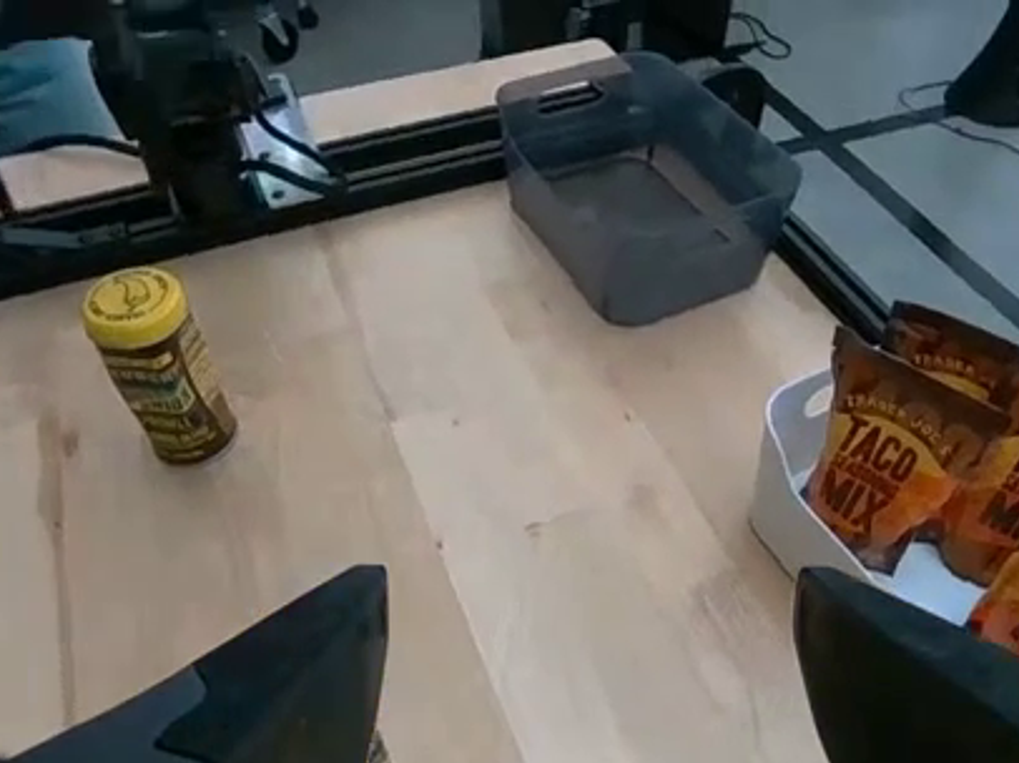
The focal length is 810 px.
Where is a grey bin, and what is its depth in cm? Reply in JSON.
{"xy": [651, 186], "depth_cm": 63.0}
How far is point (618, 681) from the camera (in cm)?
38.3
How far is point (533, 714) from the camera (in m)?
0.373
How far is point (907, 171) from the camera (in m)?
2.126
